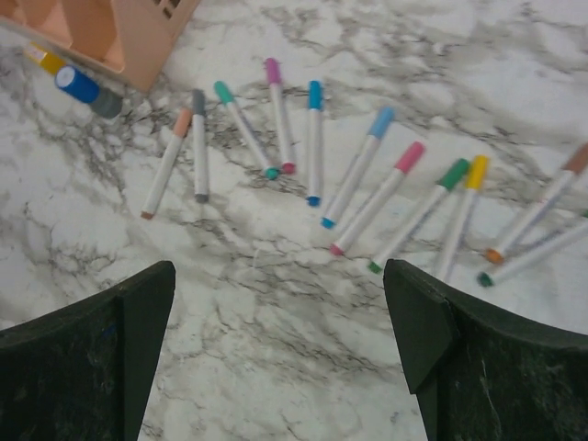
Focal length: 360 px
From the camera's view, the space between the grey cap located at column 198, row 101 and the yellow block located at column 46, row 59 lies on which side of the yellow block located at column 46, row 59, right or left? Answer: Right
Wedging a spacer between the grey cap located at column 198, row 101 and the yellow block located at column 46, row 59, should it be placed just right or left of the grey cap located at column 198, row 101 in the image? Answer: Left
